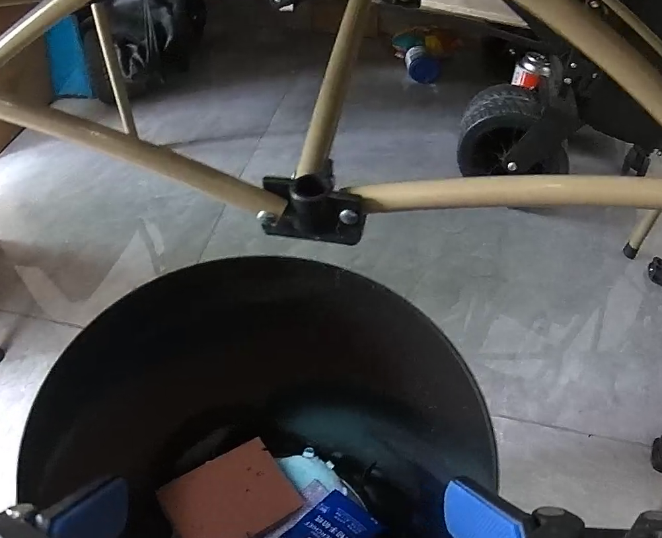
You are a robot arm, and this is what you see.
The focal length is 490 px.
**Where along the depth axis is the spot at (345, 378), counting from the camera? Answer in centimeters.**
Roughly 32.2 centimeters.

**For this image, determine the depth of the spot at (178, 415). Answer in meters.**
Roughly 0.329 meters.

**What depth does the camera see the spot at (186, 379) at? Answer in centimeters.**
Roughly 30.8 centimeters.

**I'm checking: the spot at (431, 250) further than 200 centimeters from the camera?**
Nope.

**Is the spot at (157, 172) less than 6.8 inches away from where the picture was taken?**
Nope.

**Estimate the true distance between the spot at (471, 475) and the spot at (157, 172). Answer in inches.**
Roughly 8.1 inches.

